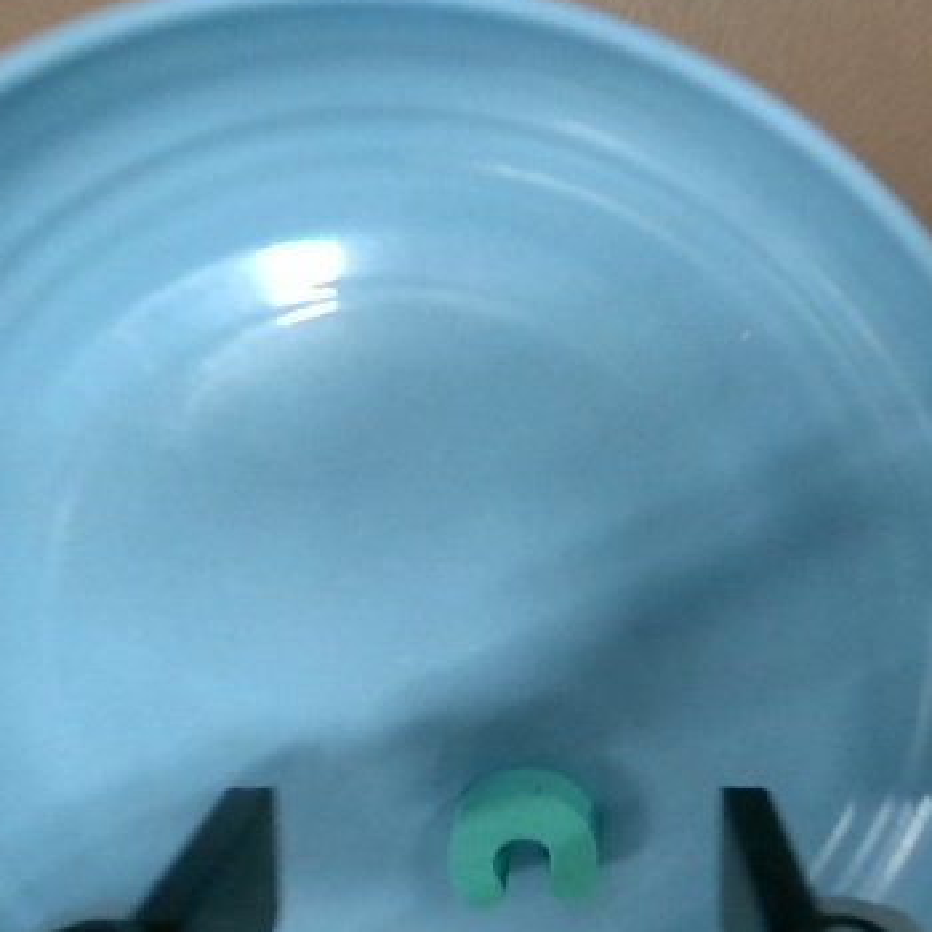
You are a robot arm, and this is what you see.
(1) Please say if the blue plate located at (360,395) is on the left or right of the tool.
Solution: left
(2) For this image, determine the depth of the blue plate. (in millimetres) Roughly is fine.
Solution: 156
